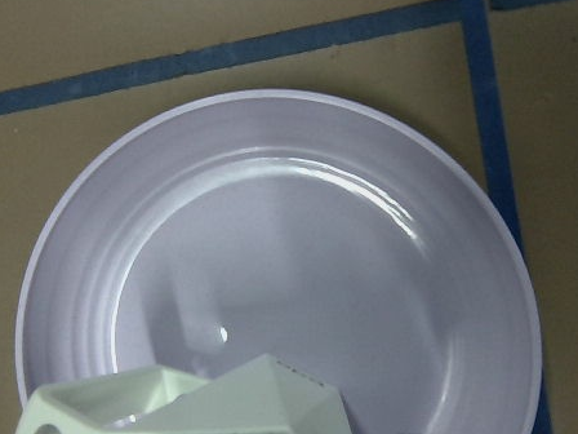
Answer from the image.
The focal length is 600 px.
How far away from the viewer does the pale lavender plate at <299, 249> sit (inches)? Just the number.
9.4

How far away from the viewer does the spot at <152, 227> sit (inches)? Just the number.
9.6

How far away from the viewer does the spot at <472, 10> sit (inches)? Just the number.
9.3

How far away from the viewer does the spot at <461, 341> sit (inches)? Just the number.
8.9

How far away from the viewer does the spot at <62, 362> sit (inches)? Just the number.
9.5

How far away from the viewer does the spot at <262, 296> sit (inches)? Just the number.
9.5

